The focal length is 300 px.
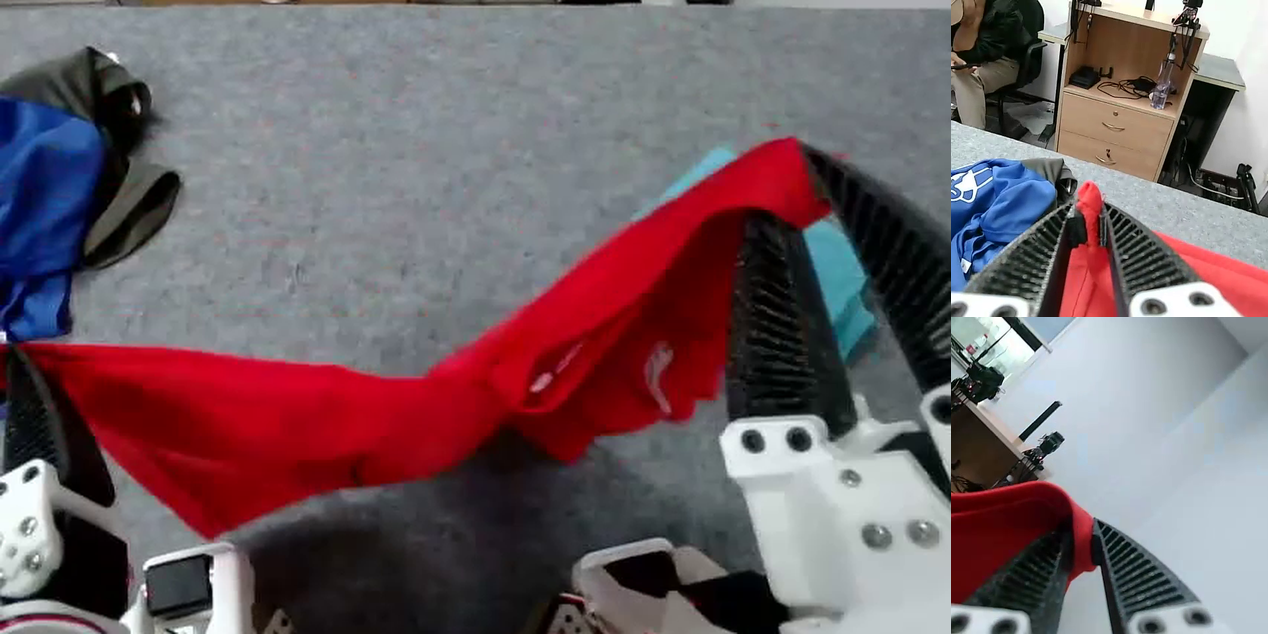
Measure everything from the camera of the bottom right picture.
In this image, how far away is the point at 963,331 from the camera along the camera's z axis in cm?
219.5

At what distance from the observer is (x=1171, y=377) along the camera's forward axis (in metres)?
2.174

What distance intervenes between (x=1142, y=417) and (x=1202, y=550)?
1.313m

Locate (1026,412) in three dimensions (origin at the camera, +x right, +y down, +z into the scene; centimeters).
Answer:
(-60.2, -45.8, 216.5)

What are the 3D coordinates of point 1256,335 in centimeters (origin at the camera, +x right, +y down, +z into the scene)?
(93.0, -88.9, 190.4)

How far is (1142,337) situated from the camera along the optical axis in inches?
86.31

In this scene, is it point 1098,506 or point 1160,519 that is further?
point 1098,506

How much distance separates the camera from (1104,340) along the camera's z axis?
2195 mm

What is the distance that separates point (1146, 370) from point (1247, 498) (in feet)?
4.625

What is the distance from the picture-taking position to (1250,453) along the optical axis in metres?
1.303

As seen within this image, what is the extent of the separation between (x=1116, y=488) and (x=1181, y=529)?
71.8 centimetres

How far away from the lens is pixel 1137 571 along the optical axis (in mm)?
95

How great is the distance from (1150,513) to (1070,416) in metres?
1.051

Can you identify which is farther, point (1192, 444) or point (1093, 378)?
point (1093, 378)

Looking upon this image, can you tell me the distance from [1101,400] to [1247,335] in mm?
1051

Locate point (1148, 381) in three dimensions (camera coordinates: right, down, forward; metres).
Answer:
(0.280, -0.679, 2.175)

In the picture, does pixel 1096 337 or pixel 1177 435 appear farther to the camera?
pixel 1096 337

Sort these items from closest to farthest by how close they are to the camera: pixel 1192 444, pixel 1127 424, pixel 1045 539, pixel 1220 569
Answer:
pixel 1045 539 → pixel 1220 569 → pixel 1192 444 → pixel 1127 424

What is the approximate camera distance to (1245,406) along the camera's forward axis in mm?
1707

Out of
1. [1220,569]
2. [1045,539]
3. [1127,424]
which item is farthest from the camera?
[1127,424]

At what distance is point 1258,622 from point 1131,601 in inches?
29.58

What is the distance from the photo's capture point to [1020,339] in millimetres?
2211

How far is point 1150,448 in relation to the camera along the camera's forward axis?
204.9cm
